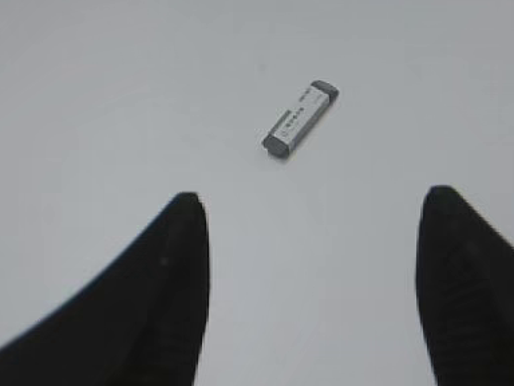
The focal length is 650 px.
**Question:** What depth would a depth sensor at the camera report for the eraser at pixel (296, 122), in cm? Round it. Don't use digits.
**Answer:** Forty centimetres

